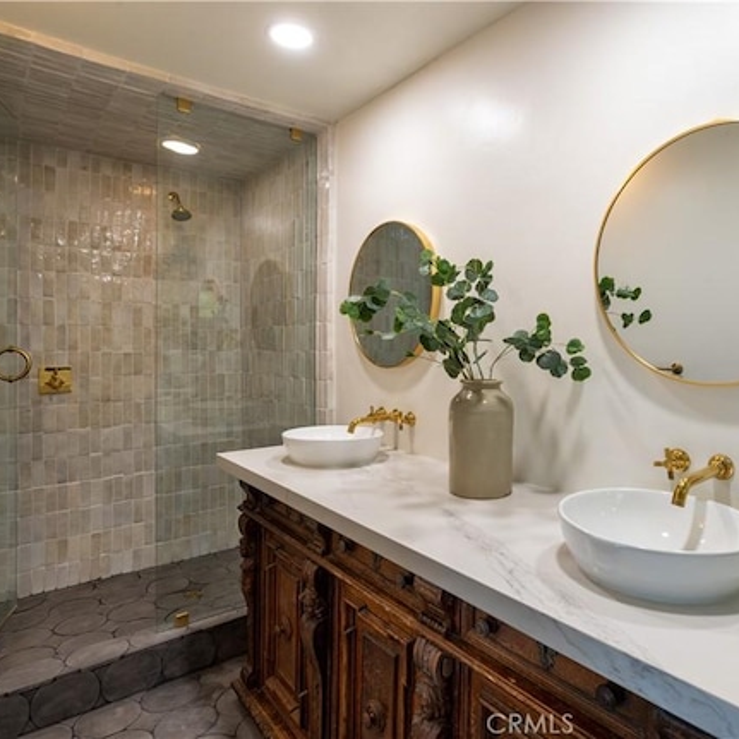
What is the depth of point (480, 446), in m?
1.354
